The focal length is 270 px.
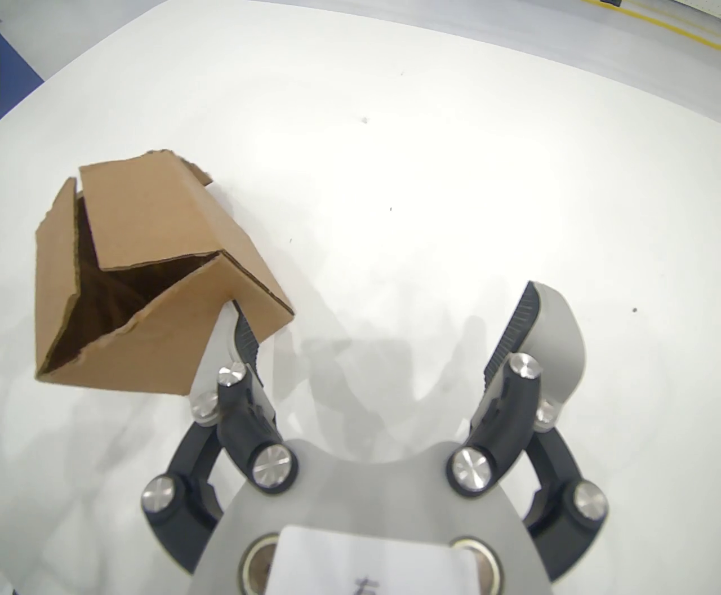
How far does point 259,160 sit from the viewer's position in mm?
228

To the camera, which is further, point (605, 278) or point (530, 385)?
point (605, 278)

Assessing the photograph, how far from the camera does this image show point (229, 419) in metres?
0.068

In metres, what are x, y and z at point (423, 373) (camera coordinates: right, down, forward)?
(0.033, 0.048, 0.150)

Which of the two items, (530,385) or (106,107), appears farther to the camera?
(106,107)

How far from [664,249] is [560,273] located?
3.14 inches

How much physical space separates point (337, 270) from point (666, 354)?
200mm

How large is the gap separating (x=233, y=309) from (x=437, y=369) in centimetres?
10.9

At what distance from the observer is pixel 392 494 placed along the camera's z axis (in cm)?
5.3

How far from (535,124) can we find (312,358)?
10.38 inches

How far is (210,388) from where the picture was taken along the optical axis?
7.7cm

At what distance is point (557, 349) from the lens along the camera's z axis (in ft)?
0.239

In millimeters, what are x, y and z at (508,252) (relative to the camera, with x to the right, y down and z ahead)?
(95, -22, 179)

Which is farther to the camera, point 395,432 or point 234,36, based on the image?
point 234,36

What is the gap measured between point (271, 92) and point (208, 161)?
0.353ft

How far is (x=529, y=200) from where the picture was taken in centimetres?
19.6

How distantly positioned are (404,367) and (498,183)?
0.510ft

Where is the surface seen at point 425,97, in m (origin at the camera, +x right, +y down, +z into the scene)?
(0.057, -0.179, 0.252)

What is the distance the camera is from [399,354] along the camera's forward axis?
155 mm

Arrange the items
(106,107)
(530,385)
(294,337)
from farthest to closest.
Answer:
(106,107)
(294,337)
(530,385)

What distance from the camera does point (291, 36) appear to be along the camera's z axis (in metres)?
0.318

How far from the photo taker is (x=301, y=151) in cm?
23.0

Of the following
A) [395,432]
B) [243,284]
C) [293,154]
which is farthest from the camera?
[293,154]
